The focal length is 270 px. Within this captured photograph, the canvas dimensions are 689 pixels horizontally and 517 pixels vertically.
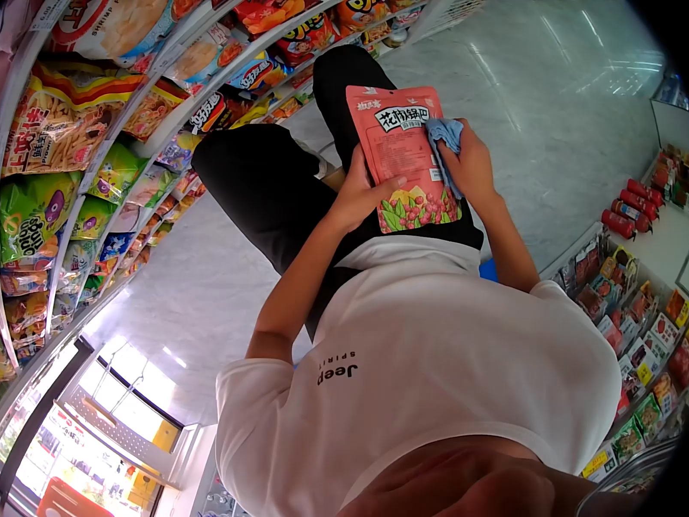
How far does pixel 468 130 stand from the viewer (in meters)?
0.338

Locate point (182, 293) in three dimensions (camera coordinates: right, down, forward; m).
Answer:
(-0.979, 0.211, 1.383)

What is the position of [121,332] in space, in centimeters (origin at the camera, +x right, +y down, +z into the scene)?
(-194.1, 65.7, 163.9)

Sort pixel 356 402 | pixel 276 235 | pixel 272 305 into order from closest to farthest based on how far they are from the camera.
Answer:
1. pixel 356 402
2. pixel 272 305
3. pixel 276 235

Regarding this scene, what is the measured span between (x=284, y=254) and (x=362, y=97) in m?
0.318

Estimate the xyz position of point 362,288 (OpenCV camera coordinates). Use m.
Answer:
(0.026, 0.043, 0.377)

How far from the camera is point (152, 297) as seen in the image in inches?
56.65

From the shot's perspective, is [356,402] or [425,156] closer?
[356,402]

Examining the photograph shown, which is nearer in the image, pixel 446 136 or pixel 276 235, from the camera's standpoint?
pixel 446 136

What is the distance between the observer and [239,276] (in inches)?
52.87

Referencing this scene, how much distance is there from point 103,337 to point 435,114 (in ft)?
9.125

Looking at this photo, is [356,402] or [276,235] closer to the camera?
[356,402]

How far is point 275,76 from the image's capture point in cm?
49.6

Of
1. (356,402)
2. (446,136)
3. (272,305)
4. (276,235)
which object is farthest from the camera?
(276,235)

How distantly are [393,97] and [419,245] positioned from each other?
10.16 inches

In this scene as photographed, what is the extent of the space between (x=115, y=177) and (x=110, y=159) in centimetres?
4.8

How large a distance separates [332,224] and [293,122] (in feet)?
2.789

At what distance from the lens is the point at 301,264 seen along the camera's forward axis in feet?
1.349

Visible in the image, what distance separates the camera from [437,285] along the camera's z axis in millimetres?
328

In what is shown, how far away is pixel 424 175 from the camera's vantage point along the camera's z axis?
0.389m

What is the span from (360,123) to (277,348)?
38.8 centimetres

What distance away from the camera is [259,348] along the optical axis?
1.312 ft

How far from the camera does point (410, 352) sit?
25.4 centimetres
